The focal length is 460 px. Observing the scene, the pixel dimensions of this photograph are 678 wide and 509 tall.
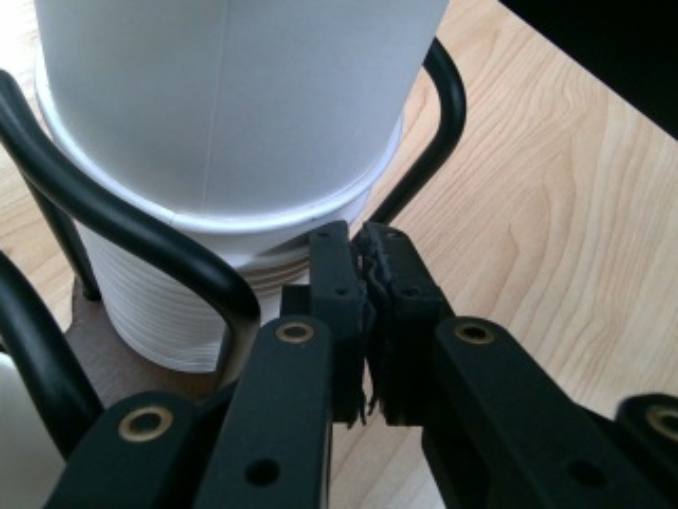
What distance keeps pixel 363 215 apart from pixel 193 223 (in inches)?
6.43

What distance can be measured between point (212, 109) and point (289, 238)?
0.029m

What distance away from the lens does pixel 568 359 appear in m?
0.247

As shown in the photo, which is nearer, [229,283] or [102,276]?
[229,283]

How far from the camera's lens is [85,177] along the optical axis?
0.232 feet

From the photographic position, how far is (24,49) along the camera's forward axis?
224 mm

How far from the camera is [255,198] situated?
8.6cm

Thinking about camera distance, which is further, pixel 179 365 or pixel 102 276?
pixel 179 365

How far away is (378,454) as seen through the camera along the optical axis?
0.192 meters

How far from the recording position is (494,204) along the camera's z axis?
0.924ft

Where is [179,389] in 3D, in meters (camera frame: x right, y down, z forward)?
(-0.059, 0.050, 0.166)

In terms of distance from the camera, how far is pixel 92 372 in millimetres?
159

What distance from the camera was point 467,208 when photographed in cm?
27.2

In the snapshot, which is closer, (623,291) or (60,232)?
(60,232)

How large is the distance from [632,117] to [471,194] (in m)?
0.194

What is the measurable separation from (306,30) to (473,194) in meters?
0.234

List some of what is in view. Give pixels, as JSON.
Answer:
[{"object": "black wire holder", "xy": [102, 219]}]

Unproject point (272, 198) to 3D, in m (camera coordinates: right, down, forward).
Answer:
(-0.013, -0.011, 0.087)
